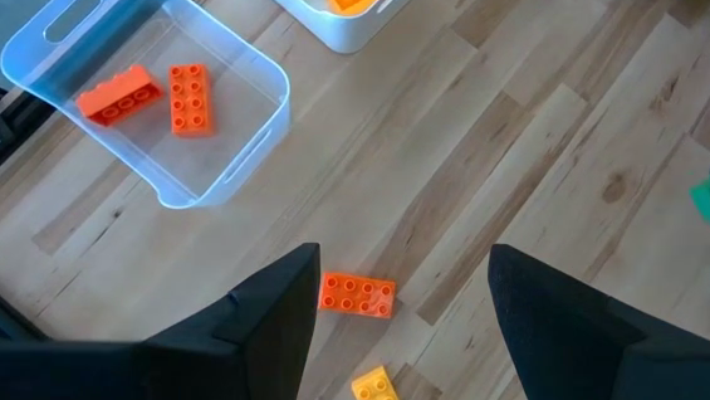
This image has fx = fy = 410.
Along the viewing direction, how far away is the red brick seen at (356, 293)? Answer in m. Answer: about 0.355 m
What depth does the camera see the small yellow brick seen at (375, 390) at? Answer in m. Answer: about 0.353 m
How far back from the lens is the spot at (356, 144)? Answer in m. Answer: about 0.391 m
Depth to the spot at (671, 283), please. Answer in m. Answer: about 0.380 m
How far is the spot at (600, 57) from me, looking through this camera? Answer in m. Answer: about 0.409 m
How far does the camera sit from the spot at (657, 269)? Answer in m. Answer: about 0.381 m
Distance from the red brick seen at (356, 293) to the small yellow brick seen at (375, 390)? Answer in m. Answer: about 0.085 m
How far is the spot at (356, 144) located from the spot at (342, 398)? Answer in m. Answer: about 0.230 m
